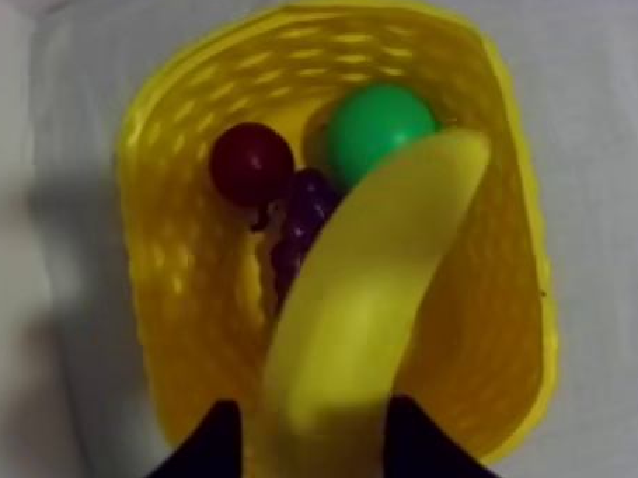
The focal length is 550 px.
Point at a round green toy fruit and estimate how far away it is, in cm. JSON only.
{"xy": [383, 117], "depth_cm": 26.1}
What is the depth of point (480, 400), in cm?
25.7
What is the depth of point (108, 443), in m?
0.376
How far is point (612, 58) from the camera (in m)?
0.305
